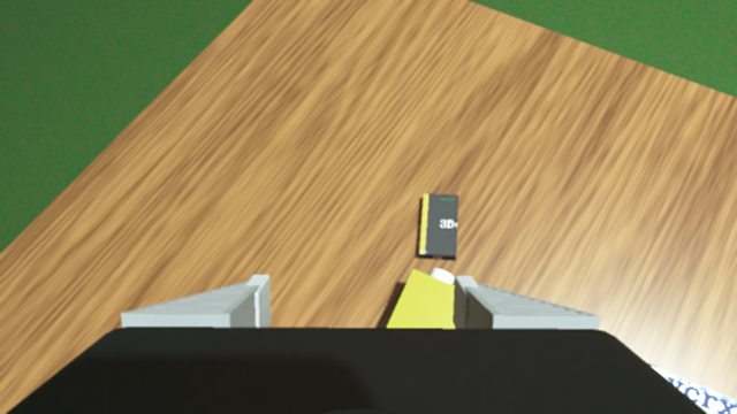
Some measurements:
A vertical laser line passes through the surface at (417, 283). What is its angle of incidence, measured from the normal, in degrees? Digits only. 0
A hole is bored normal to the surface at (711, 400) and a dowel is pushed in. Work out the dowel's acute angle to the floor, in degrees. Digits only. 90
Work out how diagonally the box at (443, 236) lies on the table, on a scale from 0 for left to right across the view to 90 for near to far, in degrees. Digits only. 83
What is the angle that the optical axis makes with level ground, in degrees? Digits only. 63
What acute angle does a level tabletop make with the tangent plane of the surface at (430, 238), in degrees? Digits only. 0
